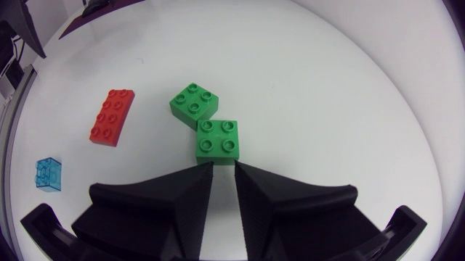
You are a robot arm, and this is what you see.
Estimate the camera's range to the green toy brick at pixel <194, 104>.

13.5 centimeters

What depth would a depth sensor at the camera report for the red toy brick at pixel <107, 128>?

12.3 centimeters

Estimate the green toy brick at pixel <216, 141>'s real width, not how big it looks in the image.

3.0 centimeters

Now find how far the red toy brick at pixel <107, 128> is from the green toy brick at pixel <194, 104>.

8.6 centimeters

